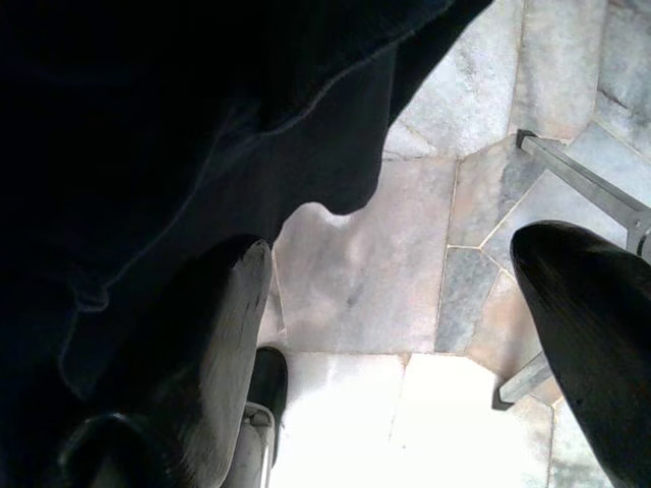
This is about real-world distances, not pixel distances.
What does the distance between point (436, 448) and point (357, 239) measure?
334 mm

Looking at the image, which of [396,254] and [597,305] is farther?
[396,254]

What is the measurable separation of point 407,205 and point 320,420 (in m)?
0.350

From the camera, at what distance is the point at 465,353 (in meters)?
0.622

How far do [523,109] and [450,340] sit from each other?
371 mm

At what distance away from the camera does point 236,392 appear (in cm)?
7.7

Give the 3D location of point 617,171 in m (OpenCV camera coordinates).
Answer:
(0.445, -0.105, 0.626)

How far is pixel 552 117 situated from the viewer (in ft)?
2.066

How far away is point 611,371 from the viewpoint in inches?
2.48

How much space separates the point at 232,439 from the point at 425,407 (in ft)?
1.982

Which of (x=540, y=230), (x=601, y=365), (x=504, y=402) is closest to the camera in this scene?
(x=601, y=365)

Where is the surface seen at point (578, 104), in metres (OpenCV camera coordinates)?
(0.386, -0.208, 0.630)

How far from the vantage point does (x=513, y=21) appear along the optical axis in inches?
25.06

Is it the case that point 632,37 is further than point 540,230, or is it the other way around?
point 632,37

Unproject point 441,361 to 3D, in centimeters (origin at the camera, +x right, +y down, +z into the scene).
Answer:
(17.4, 18.4, 62.2)

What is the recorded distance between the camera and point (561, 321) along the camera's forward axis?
76mm

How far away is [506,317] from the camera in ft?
2.044

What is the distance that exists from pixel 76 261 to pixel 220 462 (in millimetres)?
59

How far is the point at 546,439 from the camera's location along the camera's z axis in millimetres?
612

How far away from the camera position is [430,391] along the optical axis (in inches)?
24.38

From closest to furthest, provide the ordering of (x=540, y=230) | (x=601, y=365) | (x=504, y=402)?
1. (x=601, y=365)
2. (x=540, y=230)
3. (x=504, y=402)

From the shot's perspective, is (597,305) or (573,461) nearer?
(597,305)

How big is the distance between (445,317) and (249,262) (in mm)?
586
